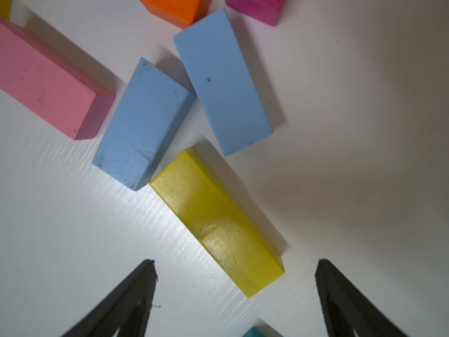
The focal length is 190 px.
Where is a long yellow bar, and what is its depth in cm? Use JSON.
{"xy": [217, 224], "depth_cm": 11.1}
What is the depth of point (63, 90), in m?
0.095
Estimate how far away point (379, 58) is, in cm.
10.5
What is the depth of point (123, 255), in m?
0.128
